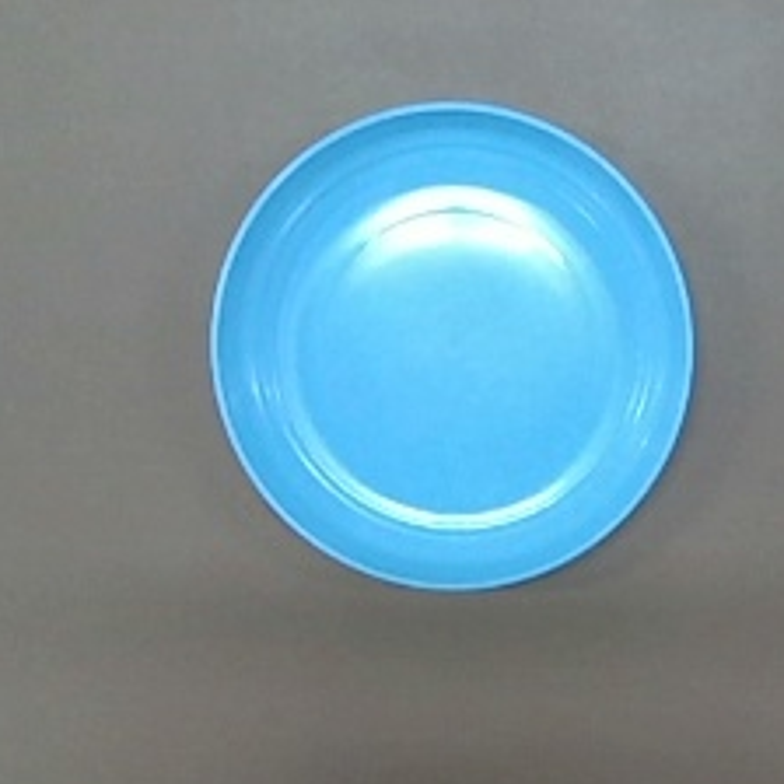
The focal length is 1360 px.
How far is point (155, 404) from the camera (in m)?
0.587
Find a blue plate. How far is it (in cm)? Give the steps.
Location: (453, 348)
Endpoints: (211, 348), (694, 348)
Size in the image = 694 − 211 = 483 px
Actual size ≈ 19.8 cm
Depth = focal length × actual size ÷ size in the image = 1360 × 19.8 ÷ 483 = 55.8 cm
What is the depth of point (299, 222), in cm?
55.8
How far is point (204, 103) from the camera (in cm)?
56.2
